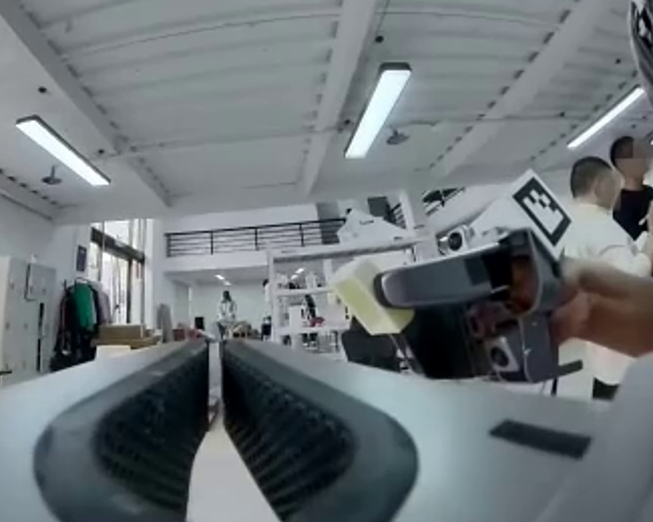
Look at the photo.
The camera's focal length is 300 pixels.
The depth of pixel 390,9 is 1.61 m.
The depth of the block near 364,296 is 0.22 m.
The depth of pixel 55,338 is 2.86 m.
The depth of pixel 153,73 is 1.58 m.
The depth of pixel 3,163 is 1.92 m.
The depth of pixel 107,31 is 1.11 m.
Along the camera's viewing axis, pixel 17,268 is 2.20 m out.
